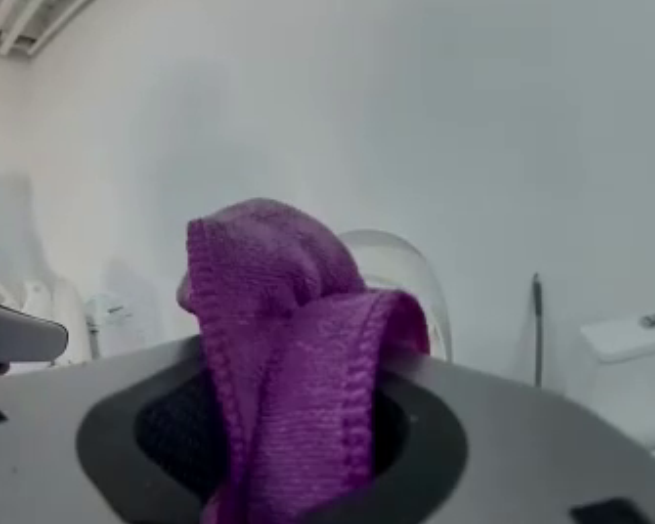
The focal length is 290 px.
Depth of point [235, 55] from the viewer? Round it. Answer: 40 inches
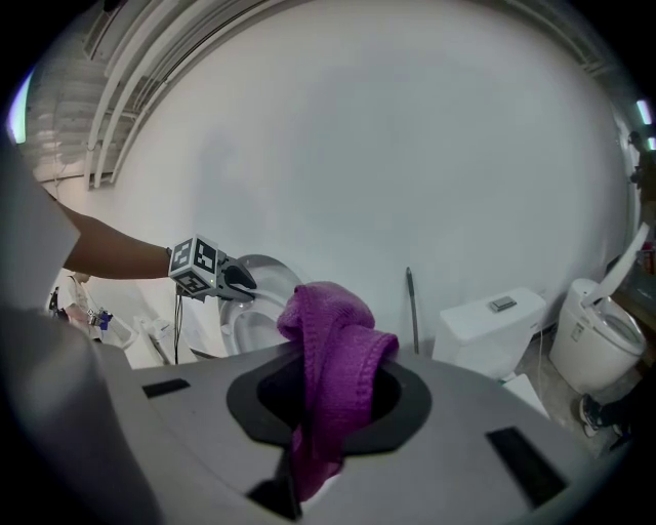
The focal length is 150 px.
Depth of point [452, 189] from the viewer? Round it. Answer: 20 inches
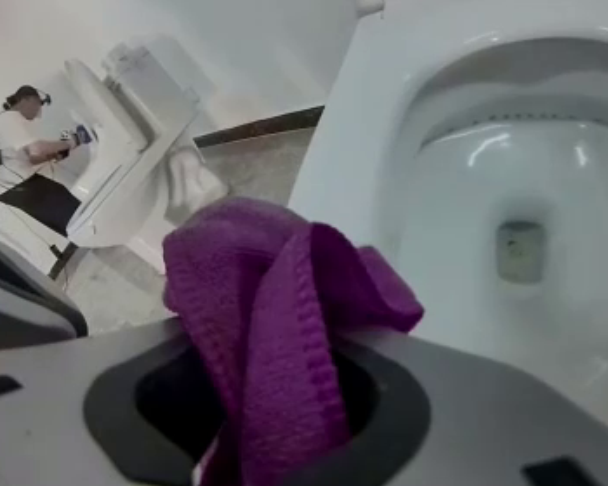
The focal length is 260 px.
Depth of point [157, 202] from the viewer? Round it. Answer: 36 inches
